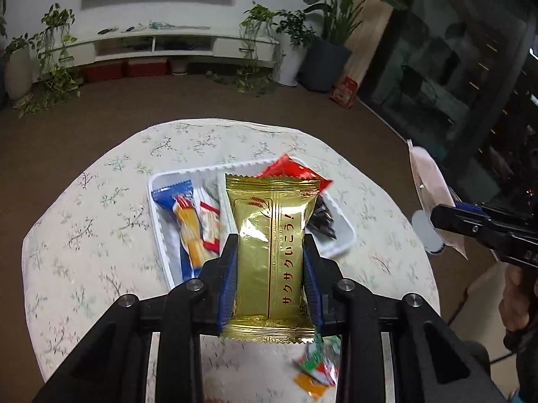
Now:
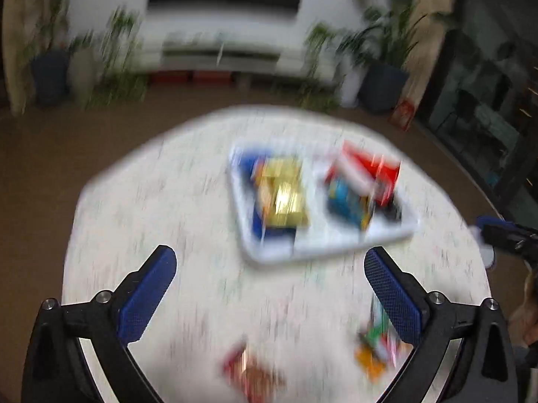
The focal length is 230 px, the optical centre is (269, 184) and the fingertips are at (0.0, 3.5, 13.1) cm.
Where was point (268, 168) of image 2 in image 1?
[186, 200]
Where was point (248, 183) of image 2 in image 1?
[168, 217]
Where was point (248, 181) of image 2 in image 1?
[169, 214]
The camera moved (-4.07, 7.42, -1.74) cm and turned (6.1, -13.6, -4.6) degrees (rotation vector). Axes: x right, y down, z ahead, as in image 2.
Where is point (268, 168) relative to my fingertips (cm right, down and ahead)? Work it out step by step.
In image 1: (186, 200)
Lens distortion: small
Without the rotation = (186, 200) rotated by (-6.1, 13.6, 4.6) degrees = (241, 219)
Parallax in y = 219 - 168 = 51 px
Pixels from centre = 219 - 184 = 35 px
Depth = (focal length * move down - pixels from centre * move ahead) / parallax = (230 * 7.42 - 35 * (-1.74)) / 51 = (1706.6 - (-60.9)) / 51 = 1767.5 / 51 = 34.7 cm
Right of the camera = (x - centre x) * depth / focal length = (268 - 269) * 34.7 / 230 = -0.2 cm
Down from the camera = (y - centre y) * depth / focal length = (168 - 184) * 34.7 / 230 = -2.4 cm
Offset = (right, down, depth) - fingertips = (-0.2, -2.4, 34.7) - (0.0, 3.5, 13.1) = (-0.2, -5.9, 21.6) cm
Between the fingers? no
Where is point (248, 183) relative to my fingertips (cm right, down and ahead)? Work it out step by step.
In image 1: (168, 217)
Lens distortion: small
Without the rotation = (168, 217) rotated by (-6.1, 13.6, 4.6) degrees = (224, 233)
Parallax in y = 233 - 183 = 50 px
Pixels from centre = 233 - 184 = 49 px
Depth = (focal length * move down - pixels from centre * move ahead) / parallax = (230 * 7.42 - 49 * (-1.74)) / 50 = (1706.6 - (-85.26)) / 50 = 1791.86 / 50 = 35.8 cm
Right of the camera = (x - centre x) * depth / focal length = (248 - 269) * 35.8 / 230 = -3.3 cm
Down from the camera = (y - centre y) * depth / focal length = (183 - 184) * 35.8 / 230 = -0.2 cm
Offset = (right, down, depth) - fingertips = (-3.3, -0.2, 35.8) - (0.0, 3.5, 13.1) = (-3.3, -3.7, 22.7) cm
Between the fingers? no
